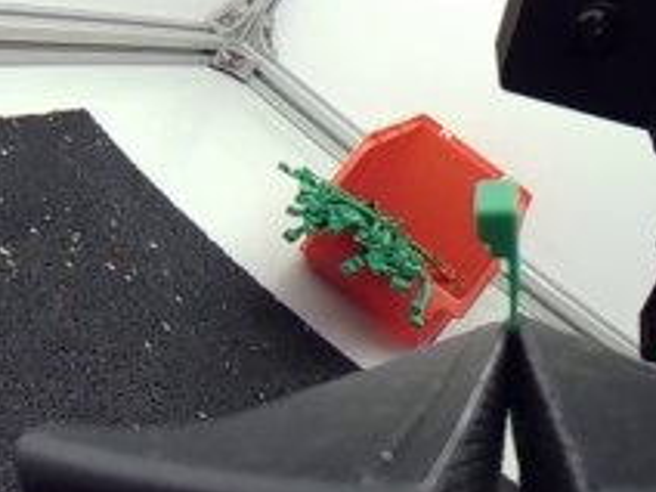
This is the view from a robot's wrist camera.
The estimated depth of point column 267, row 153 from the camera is 73.4 centimetres.
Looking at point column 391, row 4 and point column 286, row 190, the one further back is point column 391, row 4.
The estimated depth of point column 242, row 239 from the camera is 56.3 centimetres.
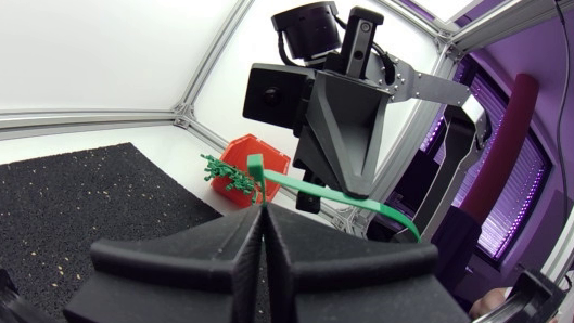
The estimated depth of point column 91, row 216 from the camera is 24.5 centimetres.
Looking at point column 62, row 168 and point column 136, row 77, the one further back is point column 136, row 77.
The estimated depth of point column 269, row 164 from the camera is 70.8 centimetres.
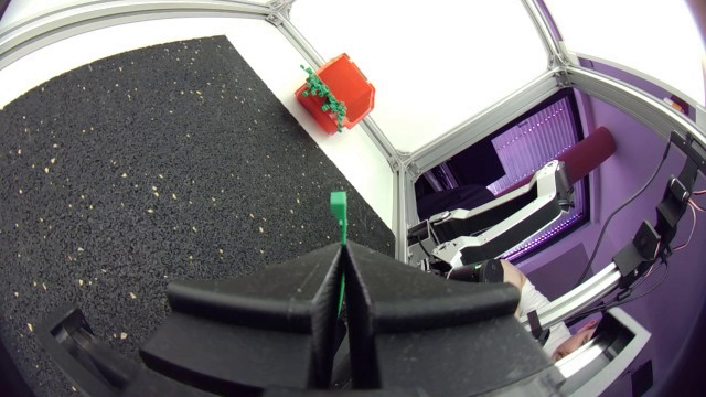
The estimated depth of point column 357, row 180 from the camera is 59.2 centimetres.
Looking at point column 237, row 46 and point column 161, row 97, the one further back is point column 237, row 46.
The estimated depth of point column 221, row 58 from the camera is 36.6 centimetres.
